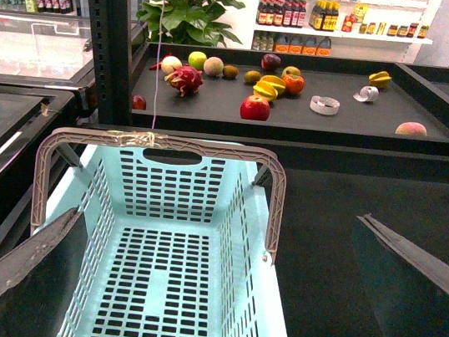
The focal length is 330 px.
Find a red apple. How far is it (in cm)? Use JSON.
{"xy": [255, 105], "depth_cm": 108.4}
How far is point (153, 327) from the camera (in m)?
0.51
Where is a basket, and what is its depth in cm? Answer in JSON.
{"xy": [178, 270], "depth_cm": 60.3}
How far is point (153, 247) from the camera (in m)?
0.64
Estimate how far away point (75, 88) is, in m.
0.86
